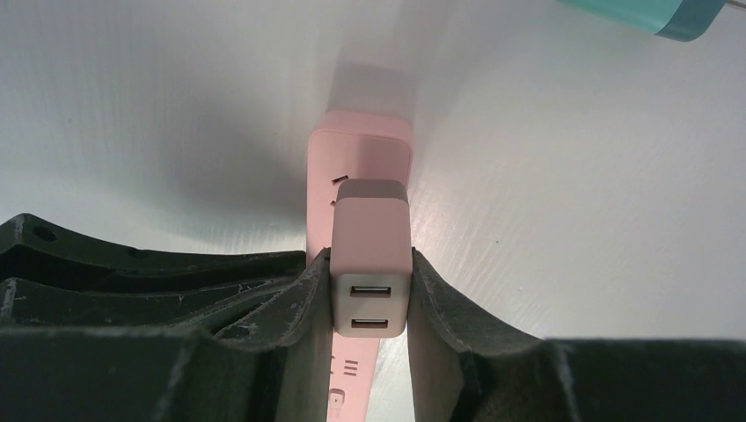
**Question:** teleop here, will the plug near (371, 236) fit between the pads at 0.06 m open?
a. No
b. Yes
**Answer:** b

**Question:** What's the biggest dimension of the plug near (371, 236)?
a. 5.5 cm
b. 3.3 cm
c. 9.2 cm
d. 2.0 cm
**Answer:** a

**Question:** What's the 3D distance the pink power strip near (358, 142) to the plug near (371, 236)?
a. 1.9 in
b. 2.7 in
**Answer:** a

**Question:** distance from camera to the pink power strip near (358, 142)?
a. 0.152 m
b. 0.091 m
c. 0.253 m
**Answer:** a

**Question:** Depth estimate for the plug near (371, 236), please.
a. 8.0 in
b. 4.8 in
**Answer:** b

